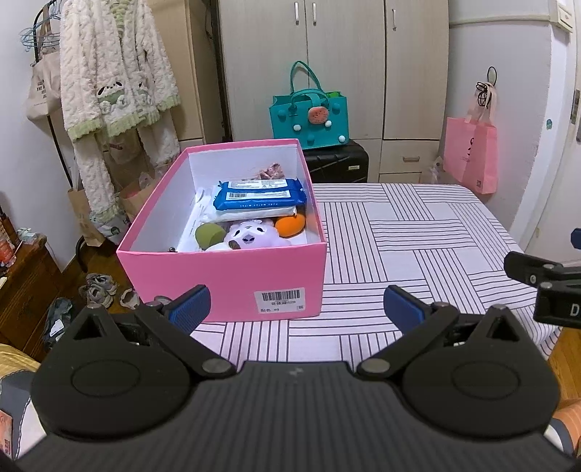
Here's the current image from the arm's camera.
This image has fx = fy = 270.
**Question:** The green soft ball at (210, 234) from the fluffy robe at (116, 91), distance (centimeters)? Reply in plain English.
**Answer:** About 80.1 centimetres, straight-line.

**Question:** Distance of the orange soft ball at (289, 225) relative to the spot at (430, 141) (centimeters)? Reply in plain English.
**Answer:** It's about 121.0 centimetres.

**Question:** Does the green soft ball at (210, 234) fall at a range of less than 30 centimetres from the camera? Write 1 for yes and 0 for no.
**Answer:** 0

